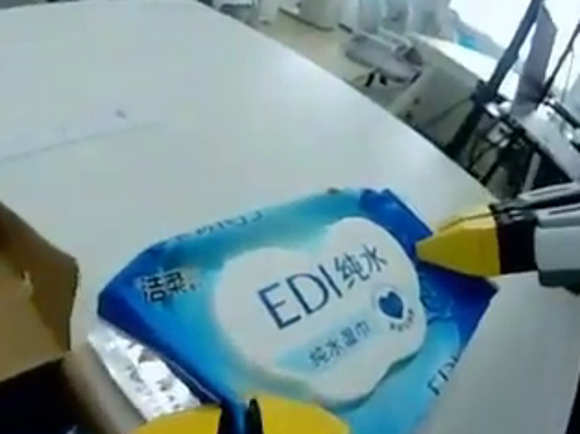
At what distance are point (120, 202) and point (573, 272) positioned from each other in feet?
1.09

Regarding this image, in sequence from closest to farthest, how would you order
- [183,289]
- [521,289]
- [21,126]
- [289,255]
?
[183,289], [289,255], [21,126], [521,289]

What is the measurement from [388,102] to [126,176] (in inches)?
97.14

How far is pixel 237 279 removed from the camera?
137 millimetres

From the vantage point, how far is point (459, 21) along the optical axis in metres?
3.50

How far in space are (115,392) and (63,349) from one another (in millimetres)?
91

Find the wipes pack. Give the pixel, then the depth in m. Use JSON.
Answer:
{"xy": [311, 314], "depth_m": 0.145}

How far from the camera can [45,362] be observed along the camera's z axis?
4.82 inches

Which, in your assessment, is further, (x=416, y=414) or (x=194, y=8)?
(x=194, y=8)

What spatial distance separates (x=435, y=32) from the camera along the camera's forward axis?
10.388ft

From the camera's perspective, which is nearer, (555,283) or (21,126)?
(555,283)

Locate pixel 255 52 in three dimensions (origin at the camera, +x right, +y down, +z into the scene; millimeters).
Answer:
(-62, -329, 730)

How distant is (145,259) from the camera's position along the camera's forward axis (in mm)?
124

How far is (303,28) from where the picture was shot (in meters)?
4.15

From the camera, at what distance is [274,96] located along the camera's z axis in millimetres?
585

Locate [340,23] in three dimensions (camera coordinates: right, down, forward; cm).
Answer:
(70.3, -246.2, 453.0)

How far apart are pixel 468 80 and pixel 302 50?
80.36 inches

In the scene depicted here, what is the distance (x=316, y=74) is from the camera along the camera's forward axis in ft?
2.42
